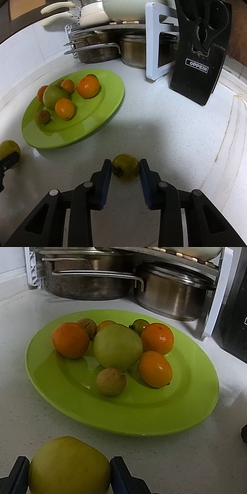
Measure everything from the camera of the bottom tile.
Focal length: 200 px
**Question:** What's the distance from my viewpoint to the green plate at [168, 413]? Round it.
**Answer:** 17 cm

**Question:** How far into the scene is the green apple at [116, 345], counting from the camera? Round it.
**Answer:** 19 cm

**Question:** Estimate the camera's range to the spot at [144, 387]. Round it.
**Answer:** 20 cm

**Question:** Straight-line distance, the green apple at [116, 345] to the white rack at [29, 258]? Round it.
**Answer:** 35 cm

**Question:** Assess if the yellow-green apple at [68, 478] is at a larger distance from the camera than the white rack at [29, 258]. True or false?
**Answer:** false

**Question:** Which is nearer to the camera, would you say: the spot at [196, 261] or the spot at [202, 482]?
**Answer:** the spot at [202, 482]

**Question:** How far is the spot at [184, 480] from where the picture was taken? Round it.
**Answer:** 14 cm

